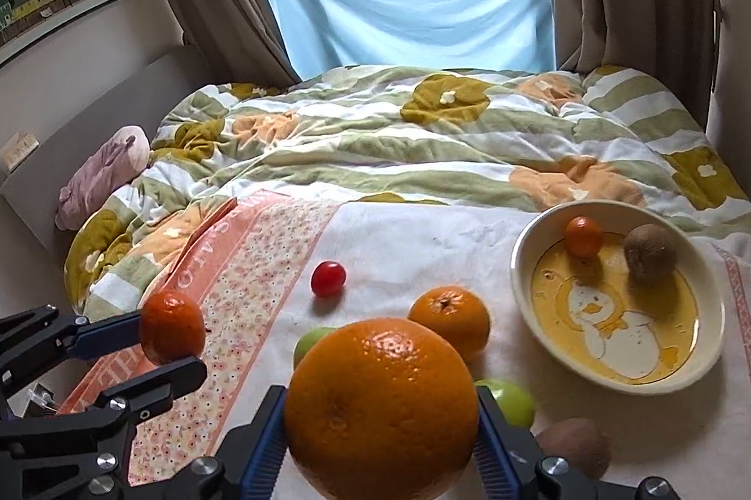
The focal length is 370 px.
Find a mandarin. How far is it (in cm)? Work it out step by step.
Position in the image: (452, 319)
Opposite edges: (424, 293), (488, 341)
Span in pixels = √((488 - 424)² + (341 - 293)²) = 80 px
Real span ≈ 5.7 cm
Distance = focal length × real span / span in pixels = 370 × 5.7 / 80 = 26.4 cm
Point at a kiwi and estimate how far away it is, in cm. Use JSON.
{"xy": [578, 445], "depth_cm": 18.1}
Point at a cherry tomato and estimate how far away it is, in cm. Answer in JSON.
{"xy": [328, 278], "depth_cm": 33.2}
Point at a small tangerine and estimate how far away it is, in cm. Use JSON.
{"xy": [584, 236], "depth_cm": 27.8}
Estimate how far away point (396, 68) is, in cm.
101.3
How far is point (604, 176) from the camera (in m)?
0.60
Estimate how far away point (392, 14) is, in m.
1.15
